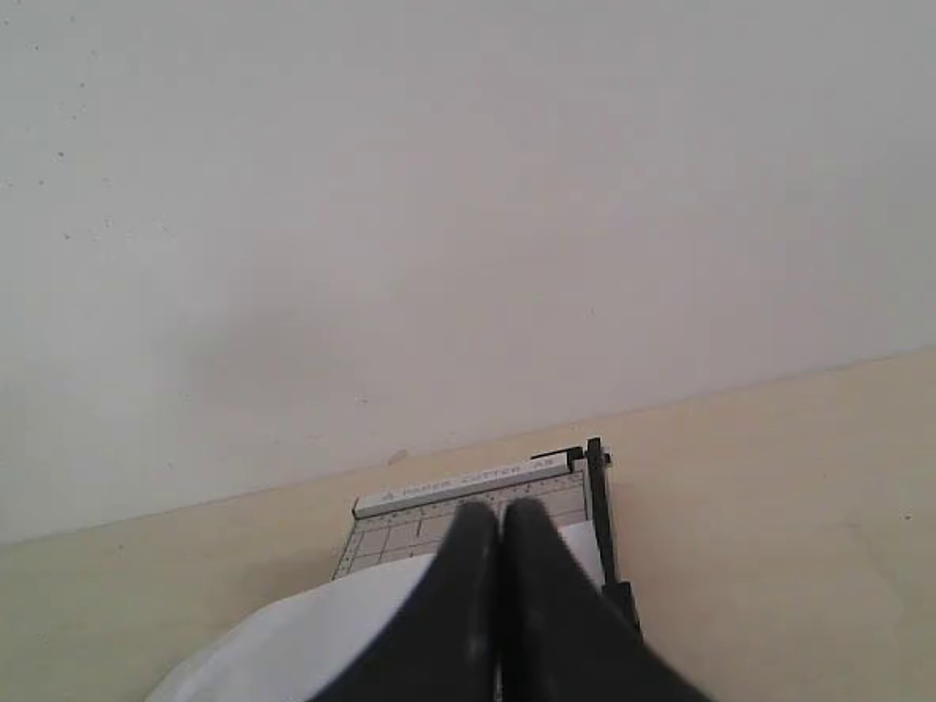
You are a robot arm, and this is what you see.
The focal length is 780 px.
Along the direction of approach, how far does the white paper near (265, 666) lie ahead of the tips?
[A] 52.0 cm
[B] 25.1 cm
[B]

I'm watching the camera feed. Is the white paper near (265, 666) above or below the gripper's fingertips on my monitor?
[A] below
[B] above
[A]

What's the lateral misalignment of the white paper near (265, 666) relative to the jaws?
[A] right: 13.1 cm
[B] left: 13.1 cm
[B]

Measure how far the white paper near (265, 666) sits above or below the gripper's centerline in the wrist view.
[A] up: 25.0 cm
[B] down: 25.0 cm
[B]

